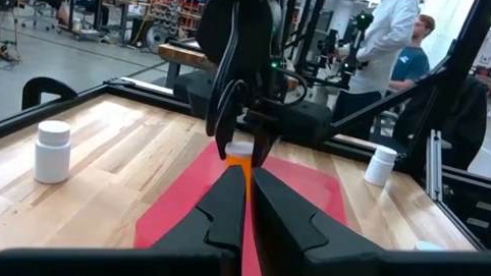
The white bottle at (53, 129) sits 15.4 inches from the camera.
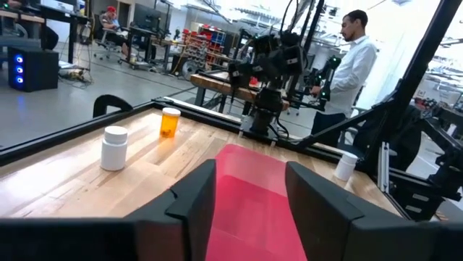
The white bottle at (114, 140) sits 15.4 inches from the camera.
